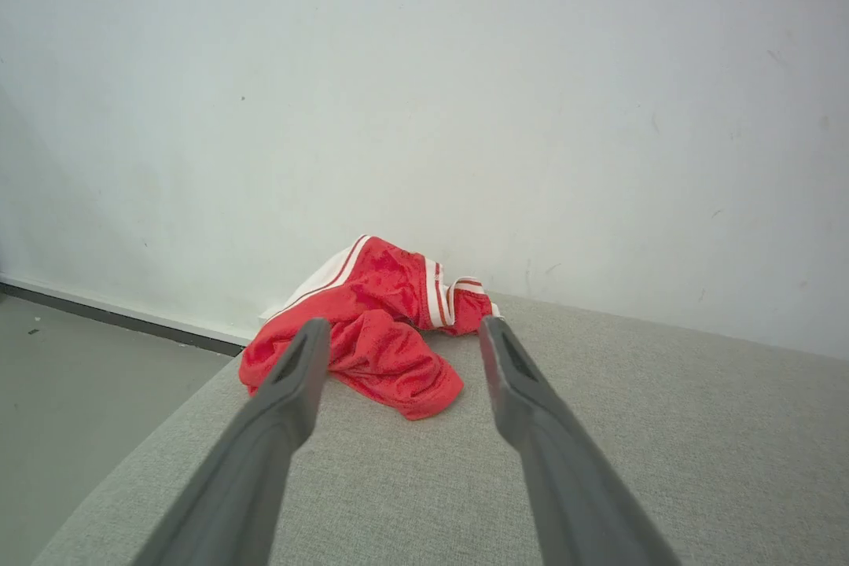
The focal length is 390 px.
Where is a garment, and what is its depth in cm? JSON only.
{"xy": [378, 330], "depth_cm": 31.3}
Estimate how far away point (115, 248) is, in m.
0.922
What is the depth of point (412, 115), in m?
0.602
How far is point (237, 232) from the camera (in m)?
0.795
